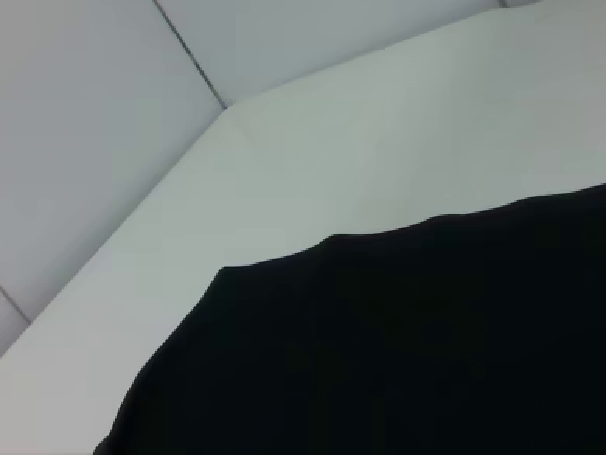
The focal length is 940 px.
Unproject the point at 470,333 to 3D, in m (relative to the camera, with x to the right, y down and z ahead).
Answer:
(0.097, 0.061, 0.550)

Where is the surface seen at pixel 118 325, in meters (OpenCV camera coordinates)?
(-0.163, 0.087, 0.841)

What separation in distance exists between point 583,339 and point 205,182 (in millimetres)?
607

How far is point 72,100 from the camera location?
3.493 ft

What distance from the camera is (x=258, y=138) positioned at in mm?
1060

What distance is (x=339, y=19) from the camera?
1.081 meters

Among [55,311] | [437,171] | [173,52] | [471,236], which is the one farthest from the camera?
[173,52]

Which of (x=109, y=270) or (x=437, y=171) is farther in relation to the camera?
(x=109, y=270)

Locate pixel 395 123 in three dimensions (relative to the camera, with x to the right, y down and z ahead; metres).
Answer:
(0.087, -0.098, 0.878)

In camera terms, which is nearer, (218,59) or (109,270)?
(109,270)

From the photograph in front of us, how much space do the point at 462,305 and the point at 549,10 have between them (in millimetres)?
446

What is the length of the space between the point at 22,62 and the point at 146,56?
175mm

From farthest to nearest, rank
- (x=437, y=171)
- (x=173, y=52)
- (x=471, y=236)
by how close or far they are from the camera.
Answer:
(x=173, y=52)
(x=437, y=171)
(x=471, y=236)

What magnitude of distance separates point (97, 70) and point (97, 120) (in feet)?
0.196

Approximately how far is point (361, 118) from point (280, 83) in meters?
0.272

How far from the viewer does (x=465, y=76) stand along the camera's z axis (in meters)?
0.883

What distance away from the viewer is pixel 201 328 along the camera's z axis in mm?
736

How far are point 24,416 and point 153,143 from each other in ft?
1.442

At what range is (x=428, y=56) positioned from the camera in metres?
0.981

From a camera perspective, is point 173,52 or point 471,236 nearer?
point 471,236

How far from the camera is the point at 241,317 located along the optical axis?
2.347 feet

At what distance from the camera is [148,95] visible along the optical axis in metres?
1.148

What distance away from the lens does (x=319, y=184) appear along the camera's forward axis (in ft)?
2.815
